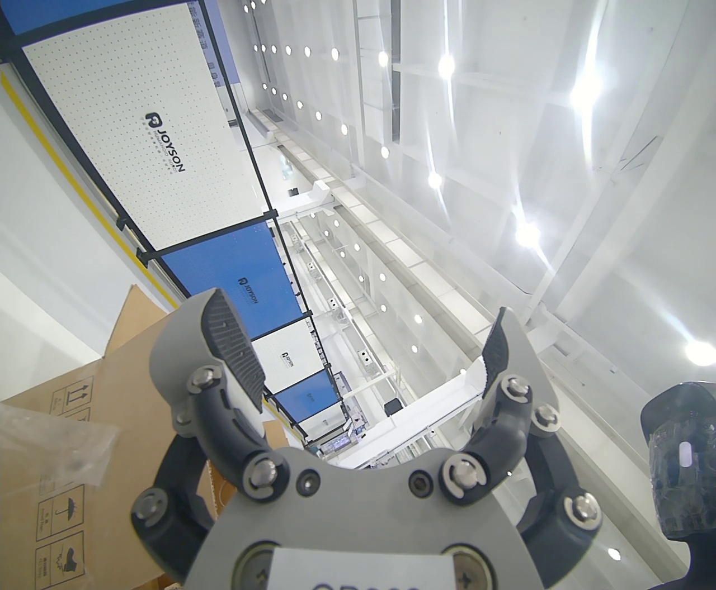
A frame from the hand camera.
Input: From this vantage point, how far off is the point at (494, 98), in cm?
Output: around 526.2 centimetres
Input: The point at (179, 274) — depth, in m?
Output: around 2.428 metres
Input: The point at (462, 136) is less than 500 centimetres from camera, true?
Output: no
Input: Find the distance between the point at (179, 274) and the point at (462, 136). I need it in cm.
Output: around 666.8 centimetres
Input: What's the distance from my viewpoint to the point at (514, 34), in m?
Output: around 4.380 metres
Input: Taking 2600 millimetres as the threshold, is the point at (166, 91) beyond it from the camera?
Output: no
